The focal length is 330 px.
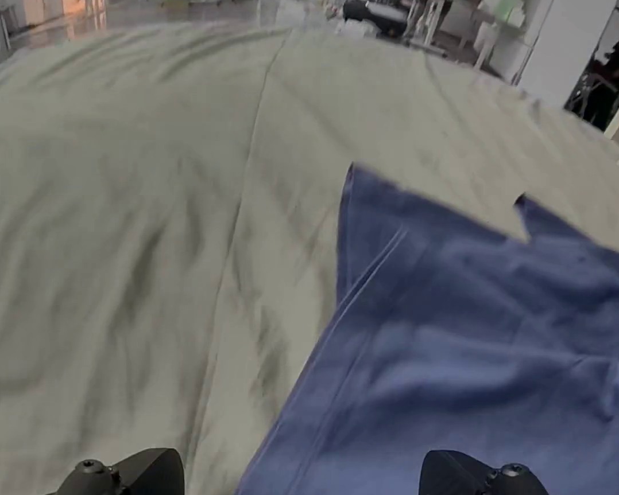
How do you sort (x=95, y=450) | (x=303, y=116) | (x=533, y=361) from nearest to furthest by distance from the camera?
(x=95, y=450), (x=533, y=361), (x=303, y=116)

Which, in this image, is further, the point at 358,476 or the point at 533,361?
the point at 533,361

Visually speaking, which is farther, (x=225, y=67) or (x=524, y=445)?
(x=225, y=67)

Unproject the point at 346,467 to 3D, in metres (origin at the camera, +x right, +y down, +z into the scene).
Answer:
(0.017, 0.093, 0.117)

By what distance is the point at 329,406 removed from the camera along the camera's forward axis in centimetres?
13.3

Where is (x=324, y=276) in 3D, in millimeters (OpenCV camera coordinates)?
(9, 17, 187)

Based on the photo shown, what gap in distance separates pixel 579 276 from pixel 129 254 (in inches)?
13.69

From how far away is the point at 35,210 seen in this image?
193mm

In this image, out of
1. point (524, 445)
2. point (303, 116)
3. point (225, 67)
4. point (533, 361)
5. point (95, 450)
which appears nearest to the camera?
point (95, 450)

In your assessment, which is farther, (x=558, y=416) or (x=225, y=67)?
(x=225, y=67)

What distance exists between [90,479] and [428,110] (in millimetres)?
478

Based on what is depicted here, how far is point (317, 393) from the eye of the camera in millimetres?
138

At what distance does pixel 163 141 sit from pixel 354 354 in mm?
236

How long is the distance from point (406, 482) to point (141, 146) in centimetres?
30.6

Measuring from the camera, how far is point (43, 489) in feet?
0.274

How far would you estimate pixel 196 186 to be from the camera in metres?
0.225

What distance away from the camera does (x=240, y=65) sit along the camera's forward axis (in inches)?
16.72

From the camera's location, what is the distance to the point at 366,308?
0.563ft

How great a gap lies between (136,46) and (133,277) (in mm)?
581

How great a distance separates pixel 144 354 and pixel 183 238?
0.077 metres

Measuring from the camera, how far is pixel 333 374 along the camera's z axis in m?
0.144

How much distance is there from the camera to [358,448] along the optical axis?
12.3 centimetres

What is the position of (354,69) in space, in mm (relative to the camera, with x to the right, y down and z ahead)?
(70, -286, 477)
